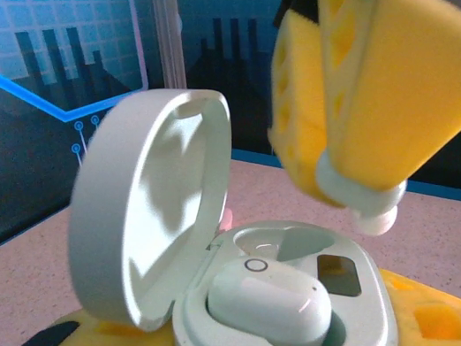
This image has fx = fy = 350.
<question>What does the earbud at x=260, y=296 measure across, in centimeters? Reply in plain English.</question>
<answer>Width-wise, the earbud at x=260, y=296 comes in at 1.3 cm.</answer>
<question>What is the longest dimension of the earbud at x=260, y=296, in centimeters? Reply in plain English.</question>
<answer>Based on the photo, the length of the earbud at x=260, y=296 is estimated at 2.1 cm.</answer>
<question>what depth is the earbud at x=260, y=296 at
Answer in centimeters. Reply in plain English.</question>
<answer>The image puts the earbud at x=260, y=296 at a depth of 5.5 cm.</answer>
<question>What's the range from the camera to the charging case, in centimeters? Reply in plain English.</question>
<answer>The depth of the charging case is 6.8 cm.</answer>
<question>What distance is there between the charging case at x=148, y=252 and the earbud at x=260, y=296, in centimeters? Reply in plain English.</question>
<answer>As the crow flies, the charging case at x=148, y=252 to the earbud at x=260, y=296 is 2.7 cm.</answer>
